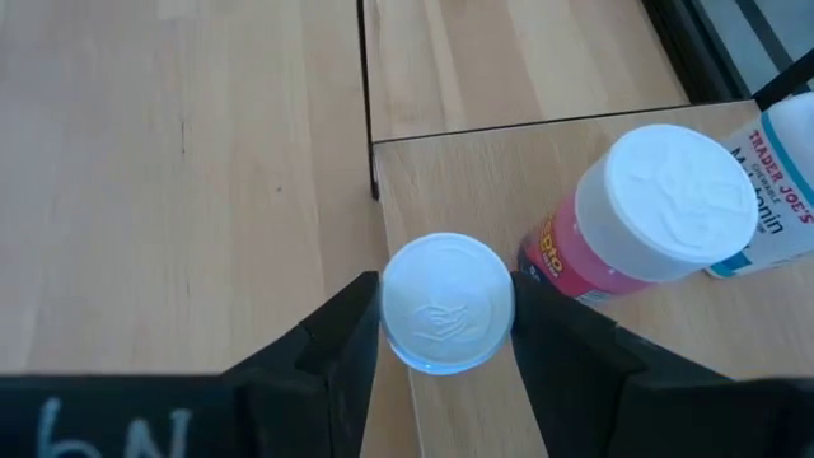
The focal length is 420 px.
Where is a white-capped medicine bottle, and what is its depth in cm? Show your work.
Location: (448, 303)
Edge pixels: (447, 233), (447, 374)
Size in the image = 374 - 233 = 141 px
True size ~ 3.4 cm
Distance = focal length * true size / size in the image = 420 * 3.4 / 141 = 10.1 cm
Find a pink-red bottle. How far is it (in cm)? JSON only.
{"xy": [649, 209], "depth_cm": 9.6}
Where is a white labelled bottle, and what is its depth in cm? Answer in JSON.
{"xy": [777, 178], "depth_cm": 13.4}
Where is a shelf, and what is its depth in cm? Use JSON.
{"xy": [510, 166], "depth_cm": 18.7}
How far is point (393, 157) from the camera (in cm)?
18.7
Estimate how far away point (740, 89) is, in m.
0.244
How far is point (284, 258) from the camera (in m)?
0.214
